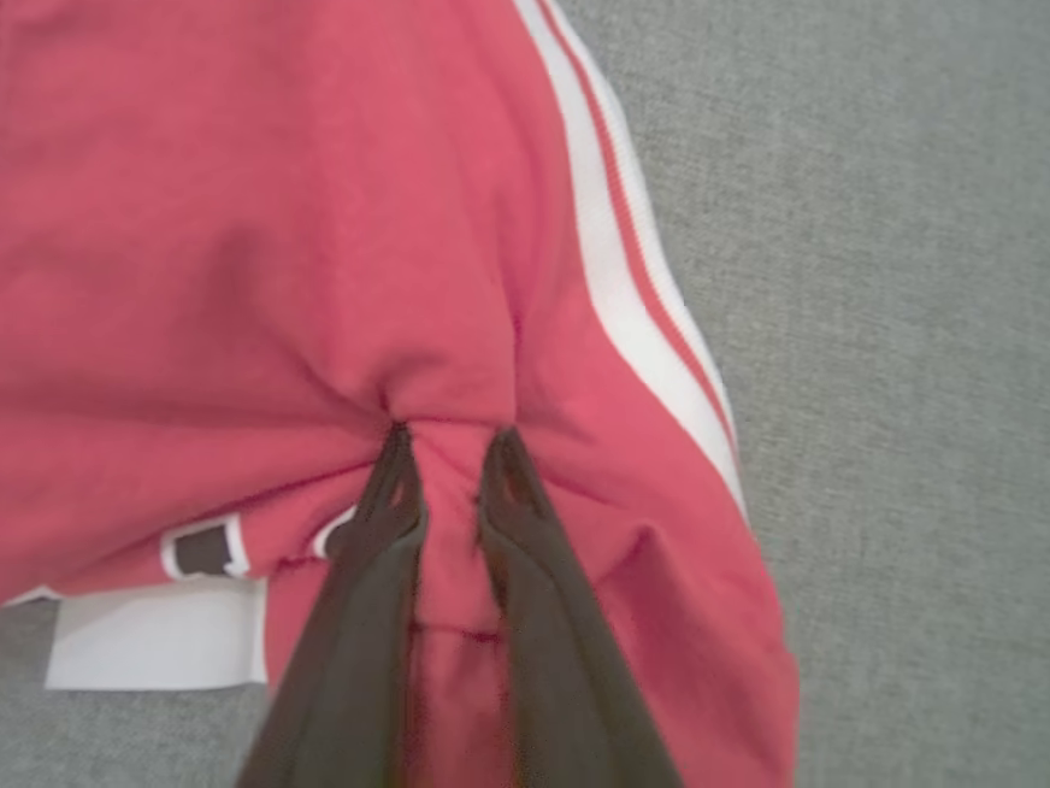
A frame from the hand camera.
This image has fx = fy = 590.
(1) What's the distance from my viewpoint to the red jersey at (165,222)?
Solution: 0.097 m
(2) how wide is the white hem label at (153,644), more than 0.03 m?
Solution: Nope
(3) Find the distance between the grey sofa cushion at (947,401) and the camera.
Solution: 0.123 m
(4) Okay, and how long is the white hem label at (153,644)?
Solution: 0.034 m
(5) Compute the norm of the vector from the grey sofa cushion at (947,401) to the red jersey at (165,222).
Solution: 0.158 m
